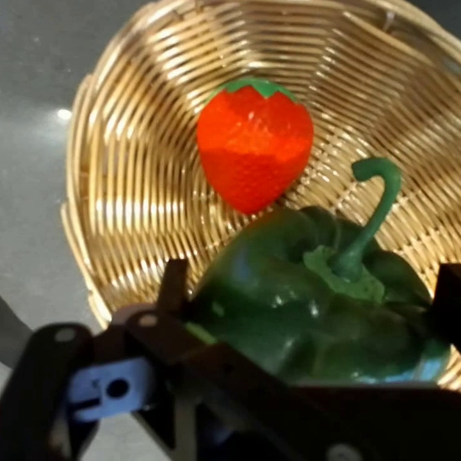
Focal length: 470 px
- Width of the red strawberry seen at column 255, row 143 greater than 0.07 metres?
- no
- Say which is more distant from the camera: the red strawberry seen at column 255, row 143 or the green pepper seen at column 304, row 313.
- the red strawberry
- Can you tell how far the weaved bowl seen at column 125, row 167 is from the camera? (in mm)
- ~187 millimetres
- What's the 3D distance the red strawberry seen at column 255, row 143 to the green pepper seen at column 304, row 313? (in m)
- ~0.069 metres
